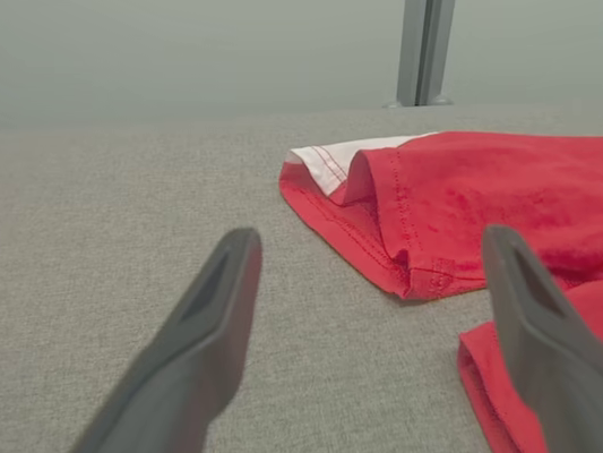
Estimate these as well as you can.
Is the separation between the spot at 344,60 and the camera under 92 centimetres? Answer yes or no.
Yes.
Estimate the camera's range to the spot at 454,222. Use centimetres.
27.5
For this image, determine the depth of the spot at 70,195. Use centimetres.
33.1
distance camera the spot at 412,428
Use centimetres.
20.6
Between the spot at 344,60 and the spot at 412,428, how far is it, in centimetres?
56.5
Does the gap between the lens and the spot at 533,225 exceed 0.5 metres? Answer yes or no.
No.
